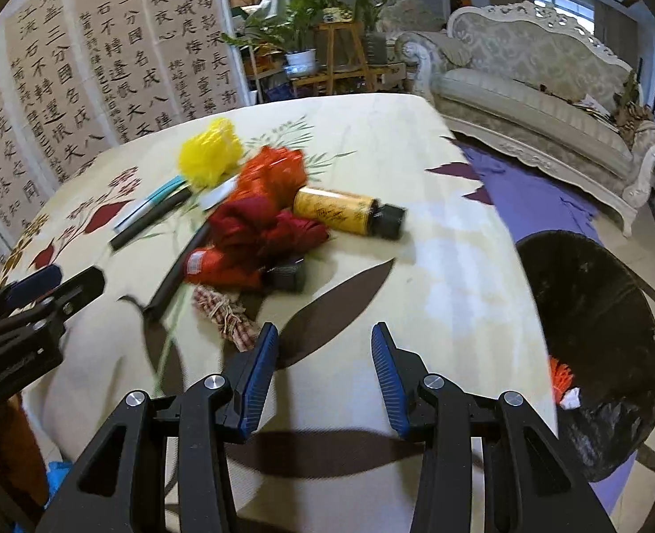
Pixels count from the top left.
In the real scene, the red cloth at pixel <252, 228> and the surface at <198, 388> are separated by 79 mm, point to point.
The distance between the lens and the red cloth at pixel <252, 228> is 125 mm.
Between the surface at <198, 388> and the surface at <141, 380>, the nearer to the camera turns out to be the surface at <198, 388>.
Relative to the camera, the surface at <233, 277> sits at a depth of 141 mm.
